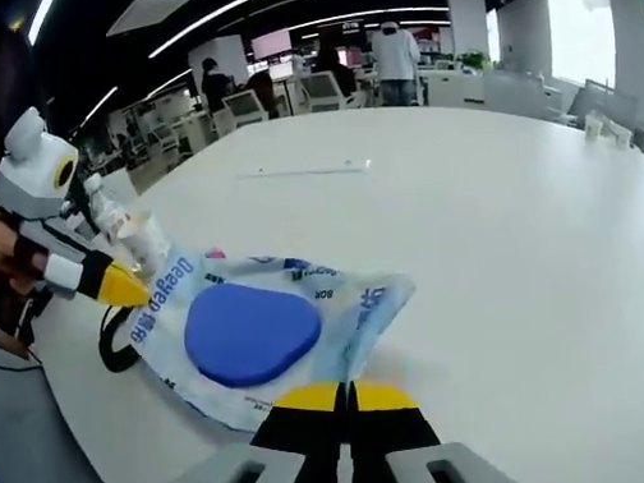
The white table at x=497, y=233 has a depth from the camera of 27.1 cm.
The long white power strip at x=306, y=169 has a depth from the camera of 52.4 cm.
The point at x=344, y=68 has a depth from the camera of 229.1 cm.
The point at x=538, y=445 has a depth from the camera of 9.7 cm.
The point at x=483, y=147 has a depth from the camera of 47.9 cm.
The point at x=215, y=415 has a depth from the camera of 12.7 cm.
